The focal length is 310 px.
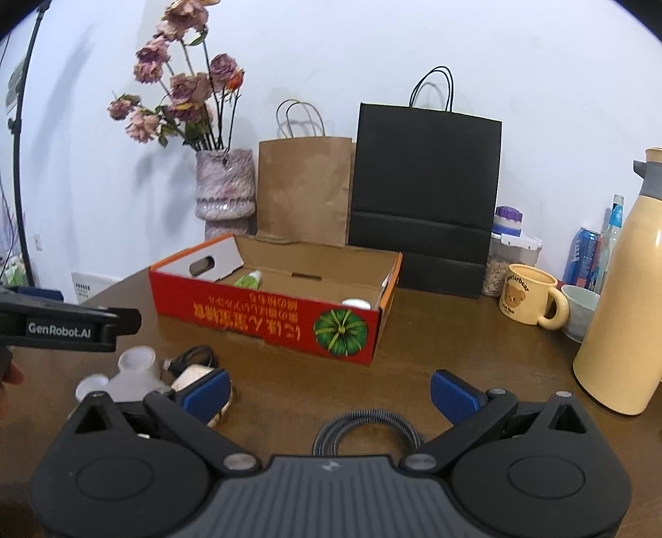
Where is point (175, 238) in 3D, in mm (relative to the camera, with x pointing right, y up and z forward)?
(-449, 173, 789)

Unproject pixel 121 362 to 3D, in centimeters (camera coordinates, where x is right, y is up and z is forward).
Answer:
(-22.4, -6.8, 26.6)

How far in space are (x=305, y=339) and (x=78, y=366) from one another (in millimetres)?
297

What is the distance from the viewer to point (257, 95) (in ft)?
1.921

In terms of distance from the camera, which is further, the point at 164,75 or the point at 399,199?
the point at 164,75

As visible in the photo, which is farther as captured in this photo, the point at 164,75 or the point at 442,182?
the point at 164,75

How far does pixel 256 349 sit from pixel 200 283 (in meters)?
0.110

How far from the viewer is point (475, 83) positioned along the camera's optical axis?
0.470 meters

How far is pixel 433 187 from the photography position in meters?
0.487

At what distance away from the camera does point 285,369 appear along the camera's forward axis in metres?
0.327

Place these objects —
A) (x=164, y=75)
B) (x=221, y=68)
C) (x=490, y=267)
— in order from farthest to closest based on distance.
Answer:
(x=164, y=75) > (x=490, y=267) > (x=221, y=68)

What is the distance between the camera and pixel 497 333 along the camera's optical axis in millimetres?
418

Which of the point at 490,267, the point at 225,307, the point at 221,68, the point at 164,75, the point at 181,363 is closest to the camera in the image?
the point at 181,363

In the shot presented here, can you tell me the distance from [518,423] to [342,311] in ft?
0.813

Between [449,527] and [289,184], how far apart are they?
63.0 cm

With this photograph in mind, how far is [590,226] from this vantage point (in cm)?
51.7

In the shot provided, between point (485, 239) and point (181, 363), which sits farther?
point (485, 239)

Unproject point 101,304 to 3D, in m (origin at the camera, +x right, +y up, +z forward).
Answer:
(-0.406, -0.010, 0.431)

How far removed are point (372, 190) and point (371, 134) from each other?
0.102m

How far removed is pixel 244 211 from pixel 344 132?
0.271 meters

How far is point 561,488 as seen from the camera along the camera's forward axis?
38mm

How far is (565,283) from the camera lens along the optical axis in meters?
0.569

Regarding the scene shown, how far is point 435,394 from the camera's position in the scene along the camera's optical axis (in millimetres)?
129
